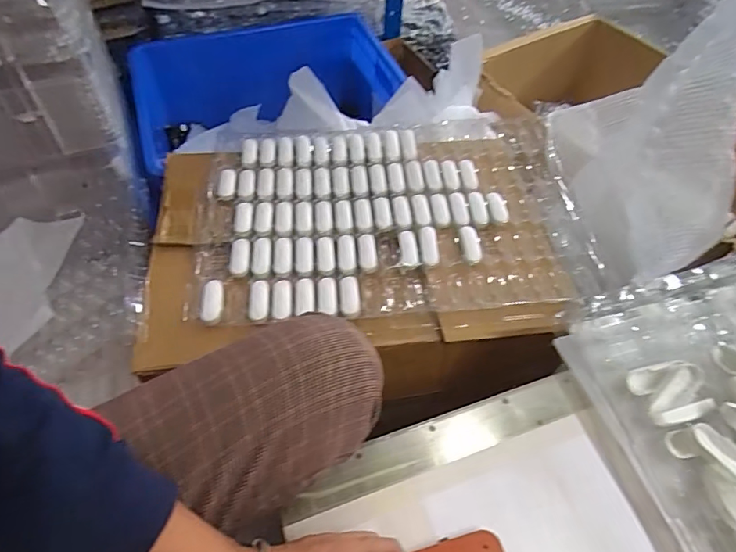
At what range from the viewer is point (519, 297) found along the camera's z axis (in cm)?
64.0

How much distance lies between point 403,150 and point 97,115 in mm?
498

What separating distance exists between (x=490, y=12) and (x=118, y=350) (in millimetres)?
2079

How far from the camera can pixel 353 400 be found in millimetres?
391

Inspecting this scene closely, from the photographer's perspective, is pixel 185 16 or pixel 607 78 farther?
pixel 607 78

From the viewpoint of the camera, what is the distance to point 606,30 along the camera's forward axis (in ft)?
3.871

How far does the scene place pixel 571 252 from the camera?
2.284ft

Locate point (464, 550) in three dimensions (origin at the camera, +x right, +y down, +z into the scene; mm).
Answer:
(82, 233, 403)

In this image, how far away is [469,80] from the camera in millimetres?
945

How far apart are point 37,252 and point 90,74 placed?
0.306 m

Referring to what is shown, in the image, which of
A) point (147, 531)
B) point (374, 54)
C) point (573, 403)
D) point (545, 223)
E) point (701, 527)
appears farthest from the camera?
point (374, 54)

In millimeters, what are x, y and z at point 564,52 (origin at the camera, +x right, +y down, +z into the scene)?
(506, -576, 1202)

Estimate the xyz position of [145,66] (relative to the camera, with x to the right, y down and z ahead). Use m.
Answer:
(-0.558, -0.526, 1.170)

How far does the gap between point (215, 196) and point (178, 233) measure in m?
0.081

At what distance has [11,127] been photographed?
2.327 feet

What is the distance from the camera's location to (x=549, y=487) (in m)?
0.451

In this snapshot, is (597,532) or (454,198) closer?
(597,532)

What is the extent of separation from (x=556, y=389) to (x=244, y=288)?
0.414 meters

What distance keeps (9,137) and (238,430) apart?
0.669 metres

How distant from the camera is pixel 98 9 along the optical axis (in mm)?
1090

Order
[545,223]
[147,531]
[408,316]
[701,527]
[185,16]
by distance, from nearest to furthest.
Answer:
[147,531] → [701,527] → [408,316] → [545,223] → [185,16]

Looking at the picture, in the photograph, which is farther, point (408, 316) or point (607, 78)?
point (607, 78)

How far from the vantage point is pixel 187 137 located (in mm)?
1272
